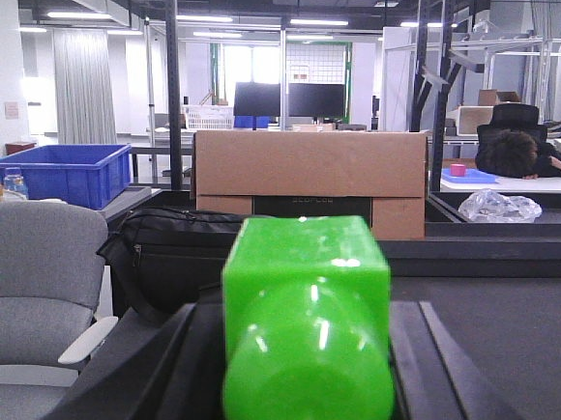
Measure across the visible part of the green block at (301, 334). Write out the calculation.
Physical size ~ 2.9 cm
Opposite edges: (225, 334), (389, 334)
Size in pixels = 389 - 225 = 164 px
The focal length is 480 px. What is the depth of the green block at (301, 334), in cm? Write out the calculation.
Distance = focal length * physical size / size in pixels = 480 * 2.9 / 164 = 8.5 cm
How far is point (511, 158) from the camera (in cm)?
228.8
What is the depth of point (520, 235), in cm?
120.3
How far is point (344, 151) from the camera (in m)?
0.920
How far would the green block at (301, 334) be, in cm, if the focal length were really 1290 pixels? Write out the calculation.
Distance = focal length * physical size / size in pixels = 1290 * 2.9 / 164 = 22.8 cm
